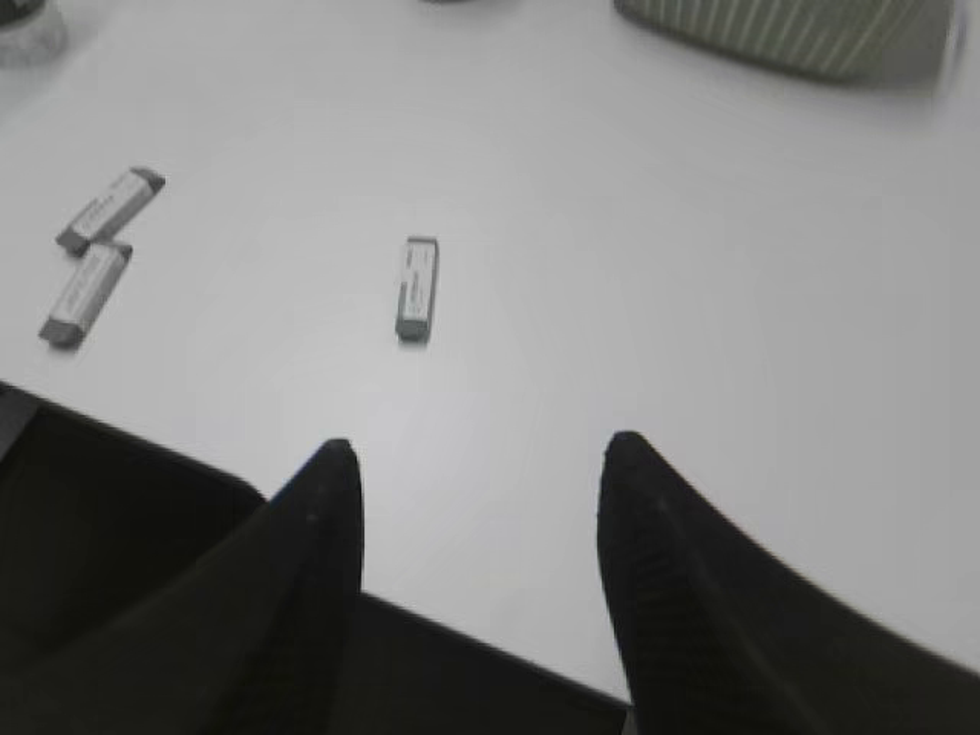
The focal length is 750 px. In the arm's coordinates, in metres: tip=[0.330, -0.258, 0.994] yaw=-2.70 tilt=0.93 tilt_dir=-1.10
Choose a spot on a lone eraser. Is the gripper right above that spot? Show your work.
Lone eraser: pixel (418, 287)
Spot straight below the gripper: (500, 650)
Error right in the image ≈ -0.036 m
Error up in the image ≈ 0.163 m
Image right, in the arm's axes = (cos(yaw), sin(yaw)) = (cos(-2.70), sin(-2.70)) = (-0.904, -0.427)
Image up, in the arm's axes = (-sin(yaw), cos(yaw)) = (0.427, -0.904)
Move = error right × image right + error up × image up = -0.036 × (-0.904, -0.427) + 0.163 × (0.427, -0.904) = (0.102, -0.132) m
Goal = tip + move = (0.330, -0.258) + (0.102, -0.132) = (0.432, -0.390) m
Length of the move = √(0.102² + (-0.132)²) = 0.167 m
Lined up (within 0.02 m)? 0.167 ≥ 0.02, so no
